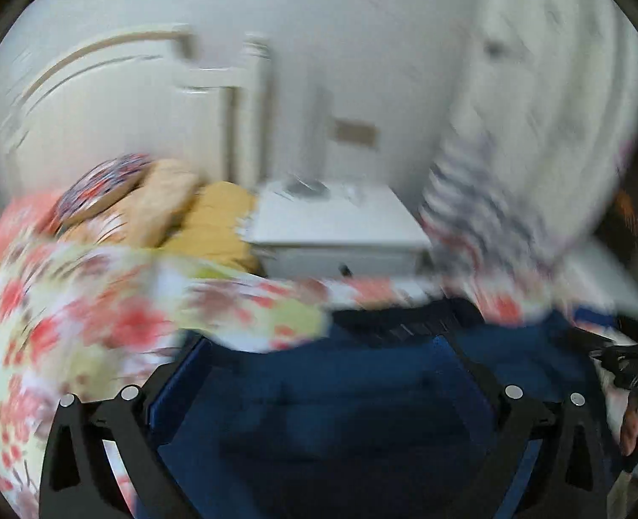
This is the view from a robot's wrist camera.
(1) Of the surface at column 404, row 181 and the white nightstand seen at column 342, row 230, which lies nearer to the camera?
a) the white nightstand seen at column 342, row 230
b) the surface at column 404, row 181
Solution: a)
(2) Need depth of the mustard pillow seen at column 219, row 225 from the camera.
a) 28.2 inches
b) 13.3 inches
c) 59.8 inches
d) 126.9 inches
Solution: a)
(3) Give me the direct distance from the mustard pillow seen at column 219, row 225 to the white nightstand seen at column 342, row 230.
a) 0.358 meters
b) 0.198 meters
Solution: a)
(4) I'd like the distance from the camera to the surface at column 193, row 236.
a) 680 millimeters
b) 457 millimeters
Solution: a)
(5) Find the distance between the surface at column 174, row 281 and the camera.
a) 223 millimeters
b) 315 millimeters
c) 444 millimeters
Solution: b)
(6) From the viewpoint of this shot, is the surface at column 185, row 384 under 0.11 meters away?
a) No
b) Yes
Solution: b)
